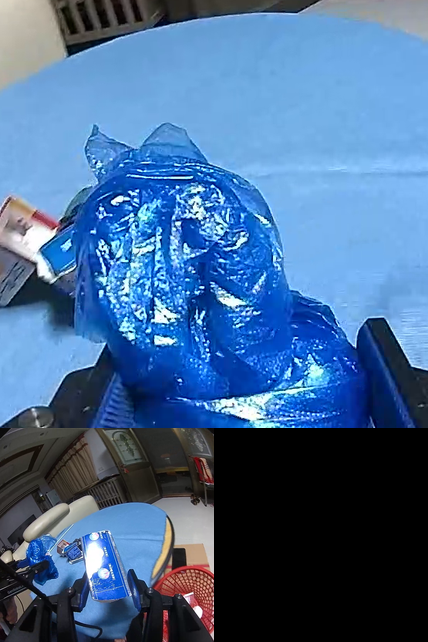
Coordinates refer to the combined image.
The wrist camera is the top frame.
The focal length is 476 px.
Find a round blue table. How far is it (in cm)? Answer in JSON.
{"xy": [325, 110], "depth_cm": 47.1}
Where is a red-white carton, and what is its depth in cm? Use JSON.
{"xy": [5, 253], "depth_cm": 30.9}
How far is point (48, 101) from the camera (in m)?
0.630
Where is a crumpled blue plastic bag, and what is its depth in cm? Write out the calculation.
Location: (217, 326)
Opposite edges: (121, 377), (289, 287)
Apparent span = sqrt((289 - 121)^2 + (377 - 287)^2) = 191 px
Physical span ≈ 4.2 cm
Depth = focal length * physical span / apparent span = 476 * 4.2 / 191 = 10.5 cm
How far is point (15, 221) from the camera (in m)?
0.319
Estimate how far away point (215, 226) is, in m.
0.101
